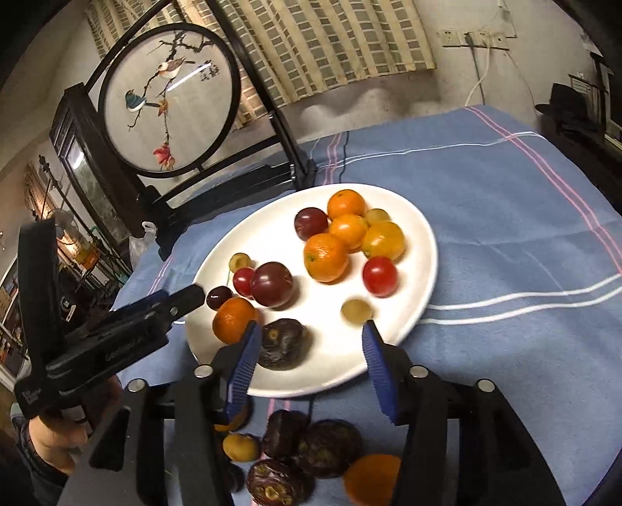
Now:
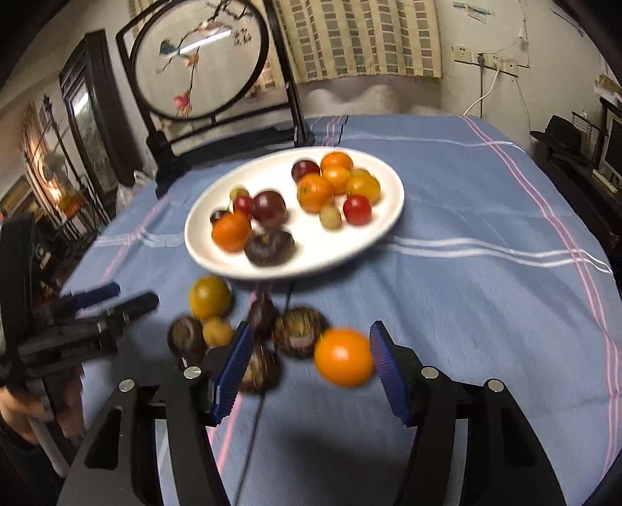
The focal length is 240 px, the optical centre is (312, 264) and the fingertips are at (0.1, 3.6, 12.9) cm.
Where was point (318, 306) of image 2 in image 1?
[347, 413]
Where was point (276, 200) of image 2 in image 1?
[280, 274]
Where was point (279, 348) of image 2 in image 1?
[304, 468]
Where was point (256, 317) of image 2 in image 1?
[275, 436]
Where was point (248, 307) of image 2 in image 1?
[266, 419]
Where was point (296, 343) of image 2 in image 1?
[322, 469]
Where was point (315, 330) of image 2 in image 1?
[343, 457]
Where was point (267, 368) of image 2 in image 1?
[294, 490]
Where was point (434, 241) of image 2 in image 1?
[478, 303]
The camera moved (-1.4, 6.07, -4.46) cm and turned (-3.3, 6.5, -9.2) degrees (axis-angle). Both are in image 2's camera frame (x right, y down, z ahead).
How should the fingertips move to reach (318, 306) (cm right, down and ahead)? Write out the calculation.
Same point in image 1: (347, 413)
Lens distortion: too large to triangulate
Depth by eye ≈ 19.3 cm
Right of the camera = (x - centre x) × depth / focal length = (318 - 312) × 19.3 / 240 = 0.5 cm
Down from the camera = (y - centre y) × depth / focal length = (306 - 264) × 19.3 / 240 = 3.4 cm
From the fingertips = (right, down, depth) - fingertips = (0.5, 3.4, 19.3) - (0.1, 3.6, 12.9) = (0.4, -0.2, 6.4) cm
Would closing now pinch that exact spot? no
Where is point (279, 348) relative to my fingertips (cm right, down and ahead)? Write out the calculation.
Same point in image 1: (304, 468)
Lens distortion: too large to triangulate
Depth by eye ≈ 15.8 cm
Right of the camera ≈ -2.3 cm
Down from the camera ≈ 5.7 cm
From the fingertips = (right, down, depth) - fingertips = (-2.3, 5.7, 15.8) - (0.1, 3.6, 12.9) = (-2.4, 2.1, 2.9) cm
Would closing now pinch that exact spot? no
